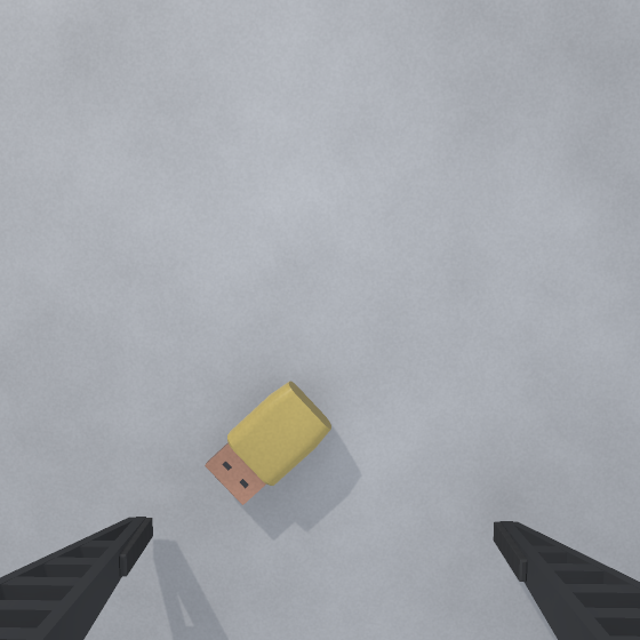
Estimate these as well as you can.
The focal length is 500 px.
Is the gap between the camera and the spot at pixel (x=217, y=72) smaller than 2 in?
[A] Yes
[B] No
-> [B] No
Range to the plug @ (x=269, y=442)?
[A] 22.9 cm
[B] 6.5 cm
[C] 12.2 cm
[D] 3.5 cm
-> [C] 12.2 cm
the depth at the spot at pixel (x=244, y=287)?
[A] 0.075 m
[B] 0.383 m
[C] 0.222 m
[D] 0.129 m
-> [D] 0.129 m
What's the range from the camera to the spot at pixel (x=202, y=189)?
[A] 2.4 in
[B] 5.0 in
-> [B] 5.0 in
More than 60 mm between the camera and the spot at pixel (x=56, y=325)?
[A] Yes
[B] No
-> [A] Yes
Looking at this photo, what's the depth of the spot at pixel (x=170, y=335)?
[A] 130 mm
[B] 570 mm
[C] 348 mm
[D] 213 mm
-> [A] 130 mm
